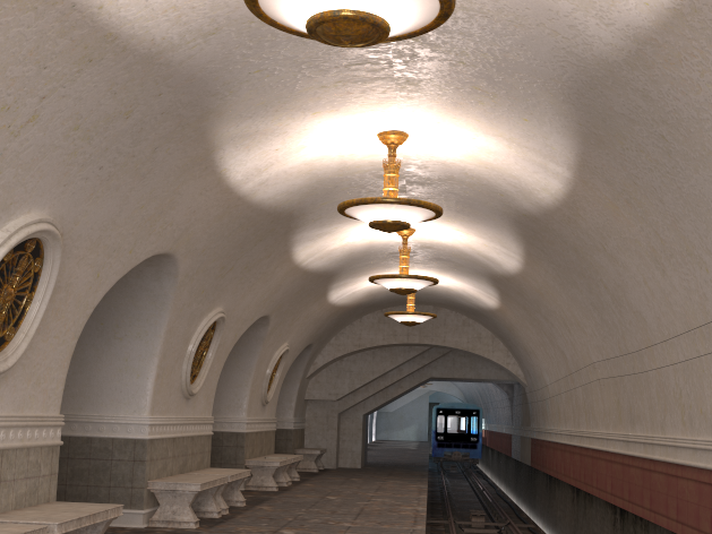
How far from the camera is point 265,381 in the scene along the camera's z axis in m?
18.3

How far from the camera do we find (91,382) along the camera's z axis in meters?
11.4

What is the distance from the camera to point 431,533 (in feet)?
67.6

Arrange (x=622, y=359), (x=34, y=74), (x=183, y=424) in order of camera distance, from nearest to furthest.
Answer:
1. (x=34, y=74)
2. (x=622, y=359)
3. (x=183, y=424)

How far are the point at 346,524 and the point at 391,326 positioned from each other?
11.8m

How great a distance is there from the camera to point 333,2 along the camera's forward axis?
4557 mm

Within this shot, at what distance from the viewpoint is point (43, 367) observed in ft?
26.6

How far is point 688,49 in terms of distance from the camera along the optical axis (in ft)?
18.3

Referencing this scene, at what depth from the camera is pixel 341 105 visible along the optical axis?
28.6ft

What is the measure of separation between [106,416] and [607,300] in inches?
229

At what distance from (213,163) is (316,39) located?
13.9 ft

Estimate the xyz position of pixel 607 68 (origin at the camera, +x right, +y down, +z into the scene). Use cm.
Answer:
(163, -129, 651)

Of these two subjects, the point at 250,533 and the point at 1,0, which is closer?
the point at 1,0

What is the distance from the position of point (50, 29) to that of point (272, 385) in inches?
557

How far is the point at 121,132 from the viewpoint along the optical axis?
7243 millimetres

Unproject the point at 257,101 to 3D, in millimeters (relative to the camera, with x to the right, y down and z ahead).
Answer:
(-788, -1328, 8096)

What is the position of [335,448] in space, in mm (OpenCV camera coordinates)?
(-510, 4562, 25100)

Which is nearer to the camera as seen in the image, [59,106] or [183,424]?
[59,106]

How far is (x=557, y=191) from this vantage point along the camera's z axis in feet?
32.0

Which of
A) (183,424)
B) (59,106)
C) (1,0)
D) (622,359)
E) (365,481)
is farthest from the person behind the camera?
(365,481)

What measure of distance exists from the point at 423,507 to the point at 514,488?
15.2m

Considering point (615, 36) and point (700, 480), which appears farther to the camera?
point (700, 480)

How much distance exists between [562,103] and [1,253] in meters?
4.14
